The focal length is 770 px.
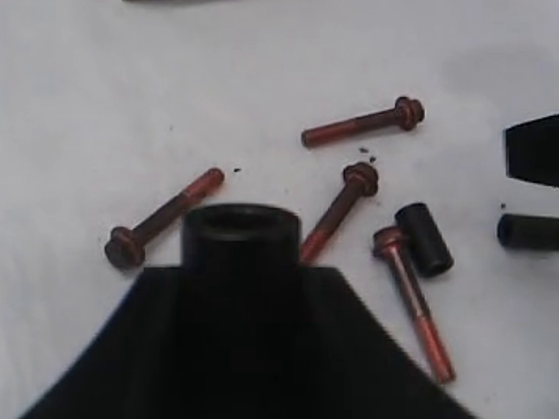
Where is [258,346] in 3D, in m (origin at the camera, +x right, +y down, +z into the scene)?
(-0.003, 0.018, 0.108)

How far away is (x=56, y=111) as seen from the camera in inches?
14.99

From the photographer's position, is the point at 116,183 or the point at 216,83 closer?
the point at 116,183

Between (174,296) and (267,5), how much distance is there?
0.383 metres

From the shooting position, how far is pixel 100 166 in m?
0.372

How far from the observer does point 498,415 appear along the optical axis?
0.366 m

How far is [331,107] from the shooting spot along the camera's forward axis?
0.434m

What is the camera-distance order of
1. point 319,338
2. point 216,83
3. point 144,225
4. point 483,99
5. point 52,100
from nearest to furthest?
point 319,338 → point 144,225 → point 52,100 → point 216,83 → point 483,99

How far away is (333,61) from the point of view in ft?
1.488

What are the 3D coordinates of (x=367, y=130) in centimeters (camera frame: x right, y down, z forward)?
(4.9, -4.4, 42.8)

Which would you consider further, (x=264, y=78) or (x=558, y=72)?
(x=558, y=72)

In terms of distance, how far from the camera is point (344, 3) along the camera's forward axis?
483 millimetres

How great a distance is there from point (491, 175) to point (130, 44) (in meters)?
0.214

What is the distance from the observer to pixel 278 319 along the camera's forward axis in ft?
0.356

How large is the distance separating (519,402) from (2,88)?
287mm

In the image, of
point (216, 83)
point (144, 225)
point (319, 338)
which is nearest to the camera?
point (319, 338)

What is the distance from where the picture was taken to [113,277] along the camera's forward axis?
0.345 m

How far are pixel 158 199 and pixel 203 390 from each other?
0.269 m

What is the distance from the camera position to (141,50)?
0.417m

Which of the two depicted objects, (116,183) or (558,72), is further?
(558,72)

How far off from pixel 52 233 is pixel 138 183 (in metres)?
0.049

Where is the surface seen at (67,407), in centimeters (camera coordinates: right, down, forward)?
(-2.1, 2.0, 8.0)

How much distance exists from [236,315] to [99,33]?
34.1 centimetres
